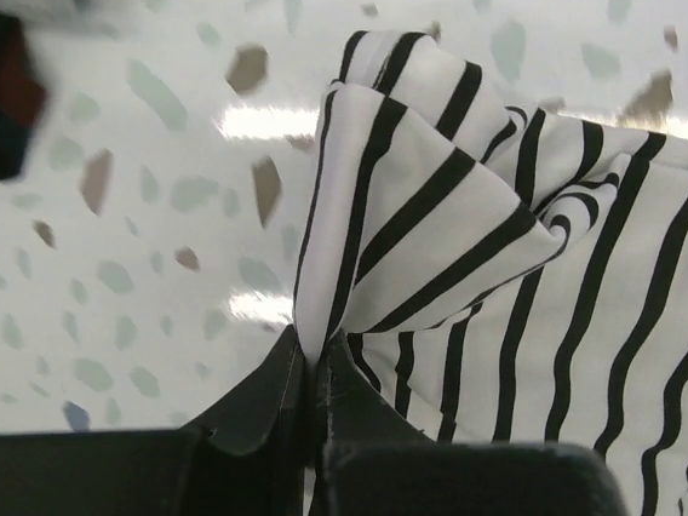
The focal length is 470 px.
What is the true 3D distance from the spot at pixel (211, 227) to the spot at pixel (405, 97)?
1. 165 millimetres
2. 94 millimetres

2. 94 millimetres

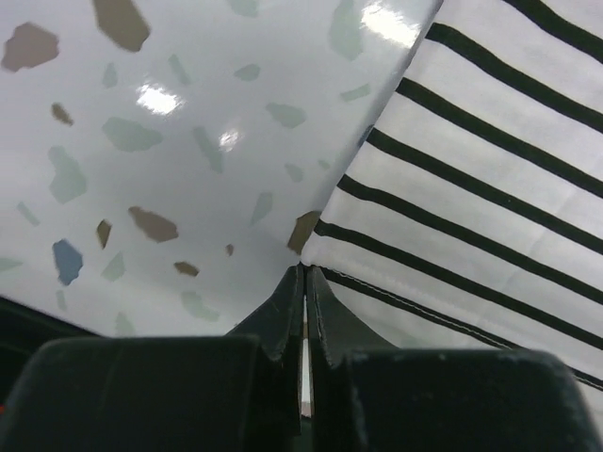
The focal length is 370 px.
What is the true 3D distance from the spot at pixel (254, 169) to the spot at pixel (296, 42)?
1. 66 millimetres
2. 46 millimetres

2. 46 millimetres

